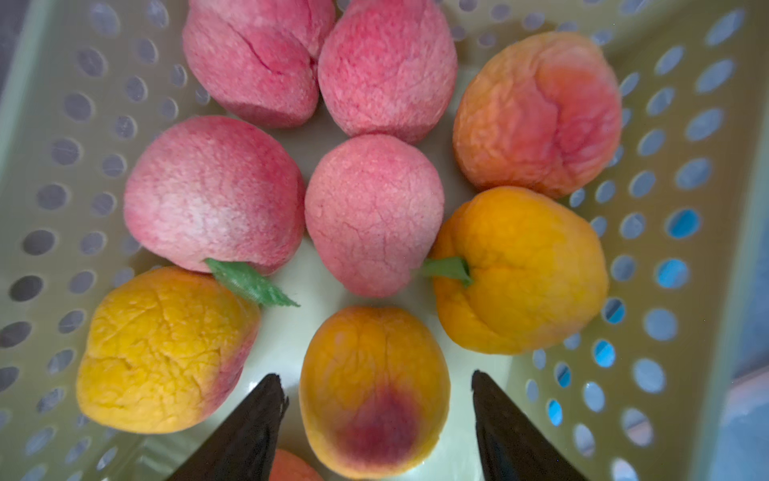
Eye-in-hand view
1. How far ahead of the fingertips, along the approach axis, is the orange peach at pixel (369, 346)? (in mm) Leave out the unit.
11
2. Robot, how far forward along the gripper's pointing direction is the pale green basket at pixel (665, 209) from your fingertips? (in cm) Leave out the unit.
1.9
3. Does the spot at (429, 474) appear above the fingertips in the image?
no
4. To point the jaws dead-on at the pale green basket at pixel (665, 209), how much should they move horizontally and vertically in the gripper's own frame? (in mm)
92 to the right / 56 up
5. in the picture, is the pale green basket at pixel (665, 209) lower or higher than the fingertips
higher
